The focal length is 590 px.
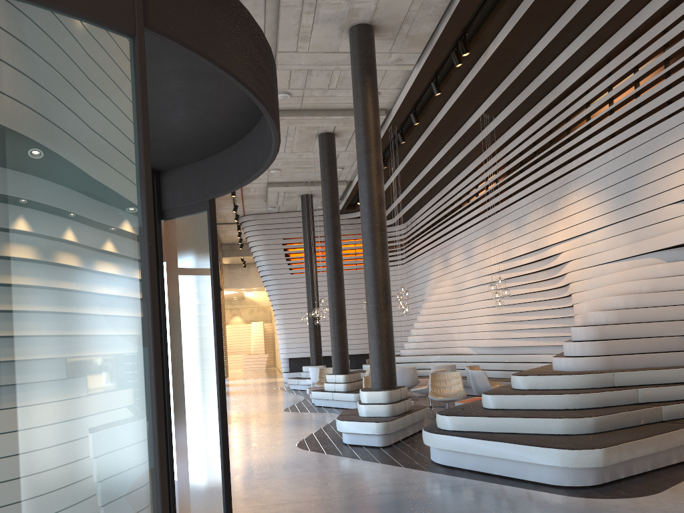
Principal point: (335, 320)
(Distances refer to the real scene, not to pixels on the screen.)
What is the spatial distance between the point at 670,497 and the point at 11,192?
5.20m

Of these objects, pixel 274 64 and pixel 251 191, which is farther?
pixel 251 191

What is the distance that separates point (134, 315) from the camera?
5.53ft

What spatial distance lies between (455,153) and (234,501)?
10477mm

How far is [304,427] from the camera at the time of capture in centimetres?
1000

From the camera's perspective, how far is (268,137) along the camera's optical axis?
3.12m

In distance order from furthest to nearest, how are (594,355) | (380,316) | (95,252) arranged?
(380,316) > (594,355) > (95,252)

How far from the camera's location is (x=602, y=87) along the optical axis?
8.63 m

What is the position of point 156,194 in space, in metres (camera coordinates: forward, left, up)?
(4.14, 1.26, 0.89)

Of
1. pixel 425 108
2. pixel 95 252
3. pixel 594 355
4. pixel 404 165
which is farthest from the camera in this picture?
pixel 404 165

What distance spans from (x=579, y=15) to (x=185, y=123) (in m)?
6.83

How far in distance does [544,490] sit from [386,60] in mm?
7380

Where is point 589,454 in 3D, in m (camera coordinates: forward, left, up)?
(5.16, -2.23, -1.18)

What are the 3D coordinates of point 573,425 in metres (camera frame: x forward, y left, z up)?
(5.81, -2.35, -1.03)

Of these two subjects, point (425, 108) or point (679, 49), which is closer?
point (679, 49)

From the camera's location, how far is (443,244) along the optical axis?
16.0 metres

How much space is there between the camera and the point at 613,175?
27.5 feet

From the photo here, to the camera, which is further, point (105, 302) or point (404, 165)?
point (404, 165)

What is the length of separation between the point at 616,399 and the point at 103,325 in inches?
238

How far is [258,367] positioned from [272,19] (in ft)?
85.7

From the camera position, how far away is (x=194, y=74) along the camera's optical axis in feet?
8.94

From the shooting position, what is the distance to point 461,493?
533 centimetres

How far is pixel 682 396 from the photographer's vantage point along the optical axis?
256 inches
